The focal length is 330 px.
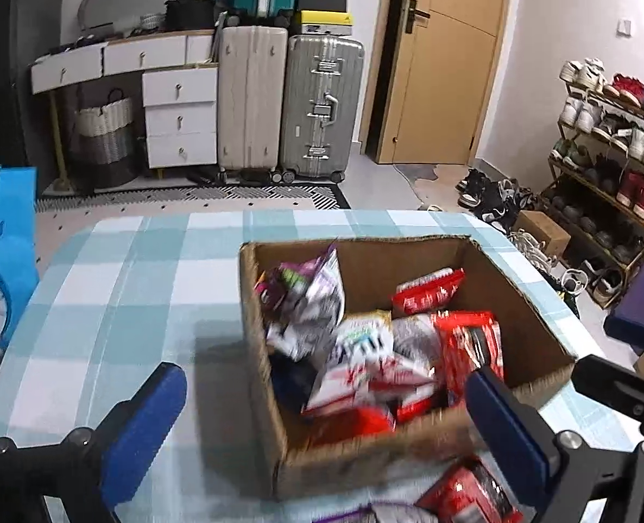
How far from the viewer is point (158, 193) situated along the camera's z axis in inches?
72.84

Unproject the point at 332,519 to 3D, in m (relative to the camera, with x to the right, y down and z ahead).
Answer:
(0.007, 0.208, 0.211)

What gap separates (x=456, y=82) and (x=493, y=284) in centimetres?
299.6

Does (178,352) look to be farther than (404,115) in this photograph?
No

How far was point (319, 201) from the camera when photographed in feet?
6.277

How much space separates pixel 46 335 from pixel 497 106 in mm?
3609

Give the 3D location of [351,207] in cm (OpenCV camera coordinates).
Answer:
(17.4, -32.7, 198.6)

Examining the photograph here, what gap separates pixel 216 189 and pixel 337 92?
906mm

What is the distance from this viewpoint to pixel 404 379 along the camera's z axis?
227mm

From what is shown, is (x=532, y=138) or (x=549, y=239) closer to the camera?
(x=549, y=239)

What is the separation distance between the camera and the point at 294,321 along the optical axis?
0.235 meters

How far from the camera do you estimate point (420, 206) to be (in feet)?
7.108

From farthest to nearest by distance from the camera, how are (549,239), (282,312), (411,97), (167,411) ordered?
(411,97) > (549,239) > (282,312) > (167,411)

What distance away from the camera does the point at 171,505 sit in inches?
7.91

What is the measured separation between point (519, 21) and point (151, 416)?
3679 mm

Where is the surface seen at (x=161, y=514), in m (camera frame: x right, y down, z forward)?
(-0.134, 0.207, 0.192)

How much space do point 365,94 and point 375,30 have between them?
0.612m

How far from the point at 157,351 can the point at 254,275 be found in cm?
17.4

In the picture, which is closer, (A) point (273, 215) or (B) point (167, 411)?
(B) point (167, 411)

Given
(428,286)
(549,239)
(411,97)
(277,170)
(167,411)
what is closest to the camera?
(167,411)

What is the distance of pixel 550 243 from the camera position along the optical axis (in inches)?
62.65

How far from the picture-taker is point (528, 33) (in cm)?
208.2

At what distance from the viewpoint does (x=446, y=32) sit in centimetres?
223.7
